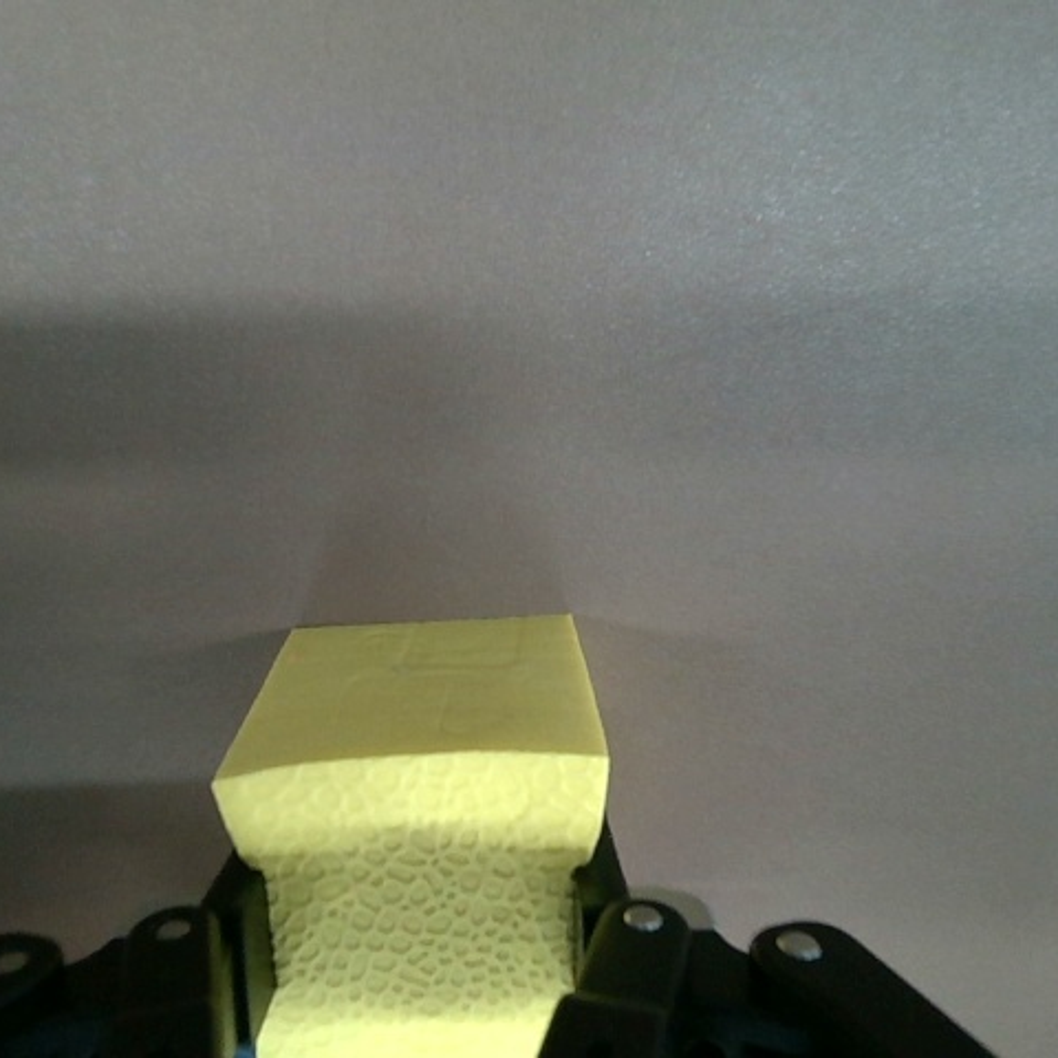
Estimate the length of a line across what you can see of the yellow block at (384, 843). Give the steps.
Physical size ~ 5.3 cm
Edge pixels: (239, 851), (598, 833)
Size in the image = sqrt((598 - 239)**2 + (851 - 833)**2) = 359 px
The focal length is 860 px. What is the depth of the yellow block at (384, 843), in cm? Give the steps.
Depth = focal length * physical size / size in the image = 860 * 5.3 / 359 = 12.7 cm
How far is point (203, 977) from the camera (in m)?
0.10
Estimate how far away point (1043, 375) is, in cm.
16.9
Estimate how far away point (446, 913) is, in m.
0.13
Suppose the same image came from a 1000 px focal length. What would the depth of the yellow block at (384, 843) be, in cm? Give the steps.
Depth = focal length * physical size / size in the image = 1000 * 5.3 / 359 = 14.8 cm
